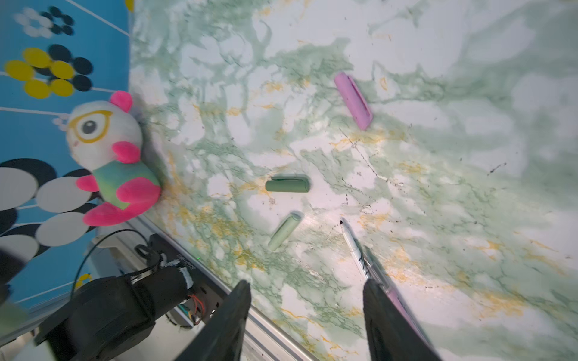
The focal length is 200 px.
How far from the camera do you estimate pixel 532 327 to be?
0.168 meters

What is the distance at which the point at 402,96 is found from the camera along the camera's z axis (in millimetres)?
190

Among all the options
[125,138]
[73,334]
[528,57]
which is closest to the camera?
[528,57]

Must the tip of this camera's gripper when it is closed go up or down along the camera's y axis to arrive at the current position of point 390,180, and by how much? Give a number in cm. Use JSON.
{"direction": "up", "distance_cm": 4.5}

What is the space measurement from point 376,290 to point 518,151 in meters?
0.172

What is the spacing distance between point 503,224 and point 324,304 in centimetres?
19.8

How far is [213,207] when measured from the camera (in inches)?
12.34

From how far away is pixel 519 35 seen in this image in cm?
15.3

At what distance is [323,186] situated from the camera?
233 mm

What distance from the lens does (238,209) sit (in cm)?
29.2

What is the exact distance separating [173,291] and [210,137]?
23.5 centimetres

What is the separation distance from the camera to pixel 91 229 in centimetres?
48.1

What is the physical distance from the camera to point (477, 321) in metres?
0.184

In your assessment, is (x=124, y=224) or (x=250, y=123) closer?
(x=250, y=123)

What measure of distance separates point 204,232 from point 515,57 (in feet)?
1.344

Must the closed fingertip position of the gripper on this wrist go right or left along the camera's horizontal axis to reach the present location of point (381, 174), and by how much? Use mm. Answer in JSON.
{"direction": "right", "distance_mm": 78}

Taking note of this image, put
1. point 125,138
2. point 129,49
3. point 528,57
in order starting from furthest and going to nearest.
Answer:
point 129,49 → point 125,138 → point 528,57

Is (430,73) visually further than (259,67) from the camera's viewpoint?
No

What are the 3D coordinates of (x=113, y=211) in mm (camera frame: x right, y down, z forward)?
(-311, 56, 326)

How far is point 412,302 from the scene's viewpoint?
0.205m

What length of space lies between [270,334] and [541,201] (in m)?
0.336

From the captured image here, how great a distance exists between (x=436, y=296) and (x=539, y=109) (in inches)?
6.73

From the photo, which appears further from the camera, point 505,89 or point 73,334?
point 73,334

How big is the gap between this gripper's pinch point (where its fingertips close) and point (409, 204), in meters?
0.147

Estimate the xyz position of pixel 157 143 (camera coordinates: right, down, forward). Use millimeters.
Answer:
(-263, -53, 356)

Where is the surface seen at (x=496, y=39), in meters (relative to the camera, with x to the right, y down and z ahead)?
(0.150, -0.101, 0.158)

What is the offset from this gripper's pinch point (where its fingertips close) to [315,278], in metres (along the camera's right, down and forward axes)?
(0.014, 0.070, 0.156)
